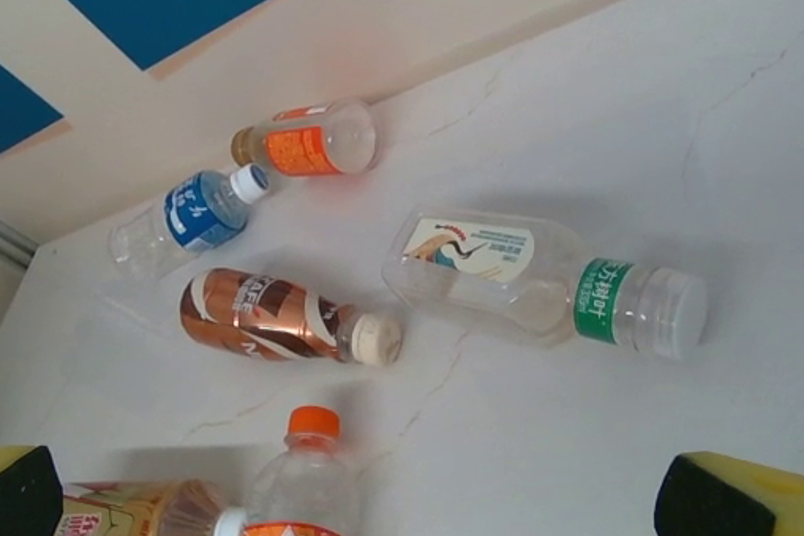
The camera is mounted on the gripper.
Q: As the image shows it, is the white-capped bottle at pixel (518,277) left or right of the brown-labelled bottle at pixel (245,313)?
A: right
Q: Relative to the white-capped bottle at pixel (518,277), is the blue lemon-label bottle at pixel (202,211) farther from or closer to the camera?
A: farther
Q: Seen from the wrist camera, is moving the white-capped bottle at pixel (518,277) toward the blue lemon-label bottle at pixel (202,211) a move to the right or to the left?
A: left
Q: Measured from the blue lemon-label bottle at pixel (202,211), is the brown-labelled bottle at pixel (245,313) up or down in the camera frame?
A: down
Q: Would a finger opening of 3.3cm be wide enough for the blue lemon-label bottle at pixel (202,211)?
A: no
Q: Based on the image, is the brown-labelled bottle at pixel (245,313) more than 9cm across?
A: no
